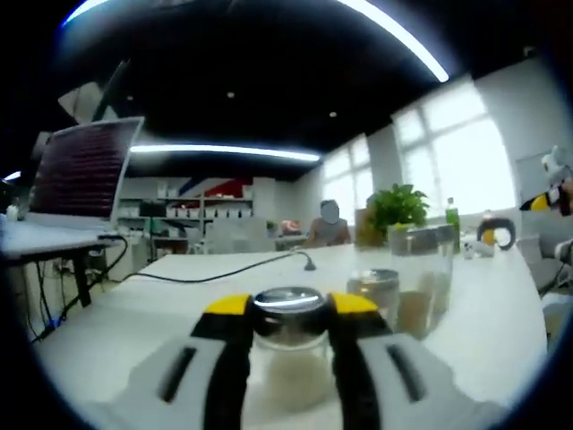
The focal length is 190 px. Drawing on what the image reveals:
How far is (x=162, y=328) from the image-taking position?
6.45 inches

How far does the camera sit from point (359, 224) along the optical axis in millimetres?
1150

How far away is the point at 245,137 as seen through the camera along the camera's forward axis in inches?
136.35

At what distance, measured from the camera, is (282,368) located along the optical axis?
0.411 feet

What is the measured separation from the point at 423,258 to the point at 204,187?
218.83 inches

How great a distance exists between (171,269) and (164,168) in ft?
17.146

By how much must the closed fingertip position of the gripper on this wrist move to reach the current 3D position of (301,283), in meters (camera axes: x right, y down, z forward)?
(0.025, 0.121, 0.304)

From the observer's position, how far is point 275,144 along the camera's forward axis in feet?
12.889

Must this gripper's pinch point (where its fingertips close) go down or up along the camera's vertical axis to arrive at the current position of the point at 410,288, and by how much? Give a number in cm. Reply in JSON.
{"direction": "down", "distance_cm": 2.4}

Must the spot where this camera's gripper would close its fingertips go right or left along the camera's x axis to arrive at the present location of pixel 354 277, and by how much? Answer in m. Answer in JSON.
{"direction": "right", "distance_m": 0.054}

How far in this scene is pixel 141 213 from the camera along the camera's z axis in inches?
110.94

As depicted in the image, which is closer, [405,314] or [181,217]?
[405,314]

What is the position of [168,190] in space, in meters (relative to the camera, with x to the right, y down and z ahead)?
(-3.420, -0.618, 4.352)

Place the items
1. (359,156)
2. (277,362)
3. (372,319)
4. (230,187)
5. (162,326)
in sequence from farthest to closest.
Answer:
1. (230,187)
2. (359,156)
3. (162,326)
4. (277,362)
5. (372,319)

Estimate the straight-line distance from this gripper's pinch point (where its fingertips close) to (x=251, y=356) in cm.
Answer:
10.4

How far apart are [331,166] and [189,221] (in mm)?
4027

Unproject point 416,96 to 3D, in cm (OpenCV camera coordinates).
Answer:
(191.1, -178.0, 196.3)

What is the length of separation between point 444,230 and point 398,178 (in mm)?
2865

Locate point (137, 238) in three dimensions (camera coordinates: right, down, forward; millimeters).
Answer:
(-2945, 497, 2632)

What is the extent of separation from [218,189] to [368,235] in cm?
486.5

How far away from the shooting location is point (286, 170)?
5881mm

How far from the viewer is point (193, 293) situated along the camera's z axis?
1.062ft

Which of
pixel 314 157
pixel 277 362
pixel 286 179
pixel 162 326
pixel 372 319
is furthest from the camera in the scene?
pixel 286 179

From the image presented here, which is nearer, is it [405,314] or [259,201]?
[405,314]

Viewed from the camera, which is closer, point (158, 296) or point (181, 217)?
point (158, 296)

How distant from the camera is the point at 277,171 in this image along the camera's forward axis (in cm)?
585.0

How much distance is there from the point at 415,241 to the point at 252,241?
1426 mm
